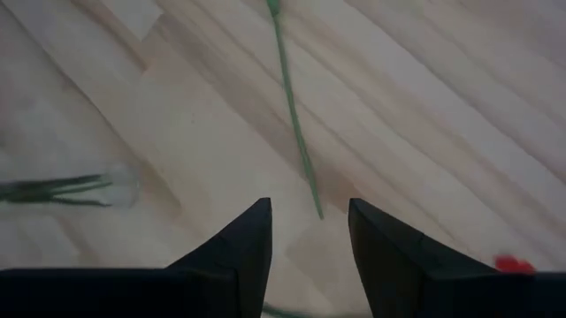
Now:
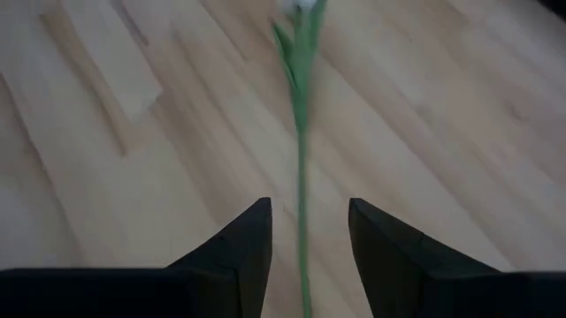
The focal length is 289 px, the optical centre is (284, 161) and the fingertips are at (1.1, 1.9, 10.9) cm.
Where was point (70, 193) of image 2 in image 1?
[111, 109]
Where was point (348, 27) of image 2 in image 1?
out of view
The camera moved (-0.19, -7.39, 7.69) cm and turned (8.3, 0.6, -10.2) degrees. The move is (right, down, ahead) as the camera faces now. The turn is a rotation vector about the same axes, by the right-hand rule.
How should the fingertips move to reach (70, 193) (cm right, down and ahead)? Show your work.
Same point in image 1: (111, 109)
Lens distortion: small
Without the rotation = (111, 109) rotated by (-8.3, -0.6, 10.2) degrees = (119, 122)
Disparity in y = 122 - 193 = -71 px
Pixels from centre = 122 - 161 = -39 px
Depth = (focal length × move down - pixels from centre × move ahead) / disparity = (289 × (-7.39) - (-39) × 7.69) / (-71) = (-2135.71 - (-299.91)) / (-71) = -1835.8 / (-71) = 25.9 cm
Right of the camera ≈ -19.5 cm
Down from the camera ≈ 2.9 cm
From the fingertips = (right, down, depth) - fingertips = (-19.5, 2.9, 25.9) - (1.1, 1.9, 10.9) = (-20.6, 1.0, 15.0) cm
Would closing now pinch that exact spot? no
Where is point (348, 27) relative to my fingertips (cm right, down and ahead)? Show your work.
Same point in image 1: out of view, so can't triangulate
Depth by eye ≈ 22.0 cm
Right of the camera = (x - centre x) × depth / focal length = (348 - 284) × 22.0 / 289 = 4.9 cm
Down from the camera = (y - centre y) × depth / focal length = (27 - 161) × 22.0 / 289 = -10.2 cm
From the fingertips = (right, down, depth) - fingertips = (4.9, -10.2, 22.0) - (1.1, 1.9, 10.9) = (3.8, -12.1, 11.1) cm
Would closing now pinch that exact spot? no
